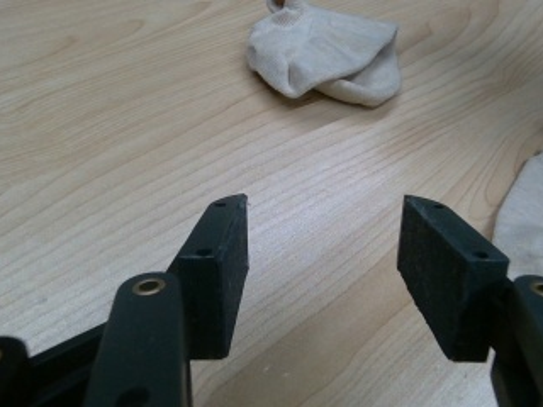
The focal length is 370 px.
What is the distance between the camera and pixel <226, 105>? It's about 0.20m away.
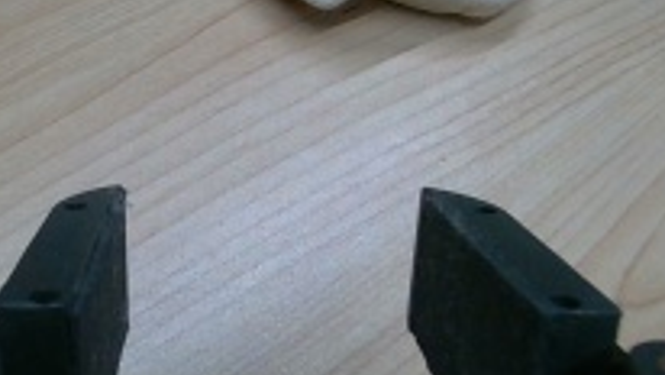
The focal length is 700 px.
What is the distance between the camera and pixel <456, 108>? It's about 0.20m away.
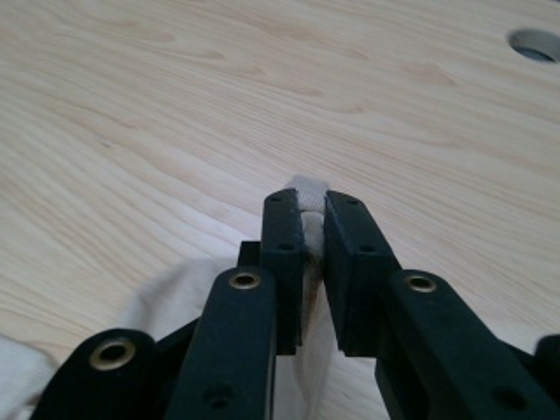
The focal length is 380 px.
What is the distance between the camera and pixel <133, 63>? It's about 0.29m away.
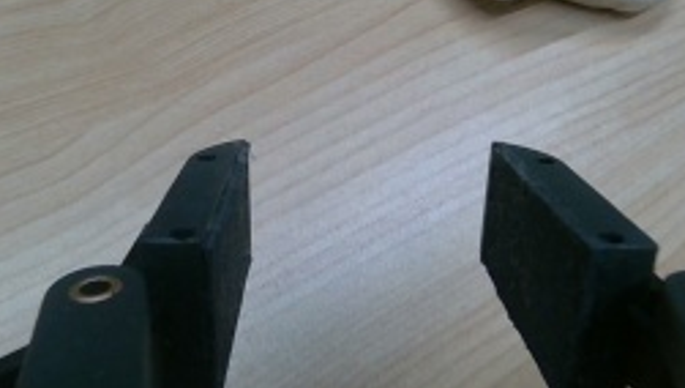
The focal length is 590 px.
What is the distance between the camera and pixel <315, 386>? It's about 0.14m away.
